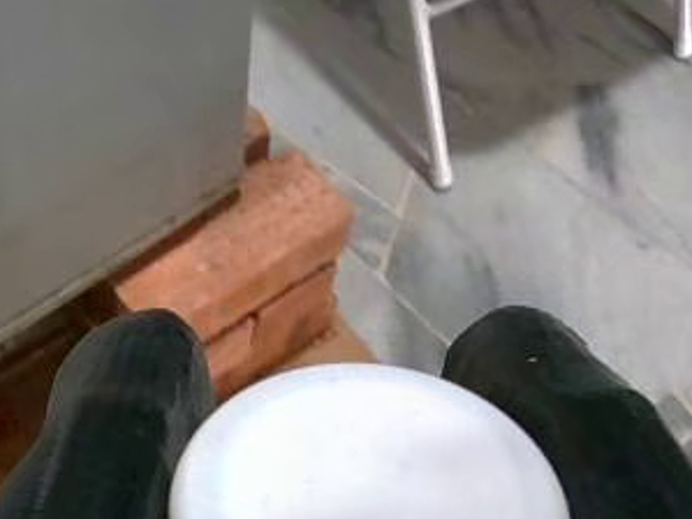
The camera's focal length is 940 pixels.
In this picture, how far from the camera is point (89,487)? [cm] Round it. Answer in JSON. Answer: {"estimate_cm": 6}
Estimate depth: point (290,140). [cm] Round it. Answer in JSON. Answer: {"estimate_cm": 109}
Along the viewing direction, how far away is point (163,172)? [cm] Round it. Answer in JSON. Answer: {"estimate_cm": 67}
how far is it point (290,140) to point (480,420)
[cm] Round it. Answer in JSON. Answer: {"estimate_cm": 103}
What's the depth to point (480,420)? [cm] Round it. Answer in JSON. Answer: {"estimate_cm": 7}
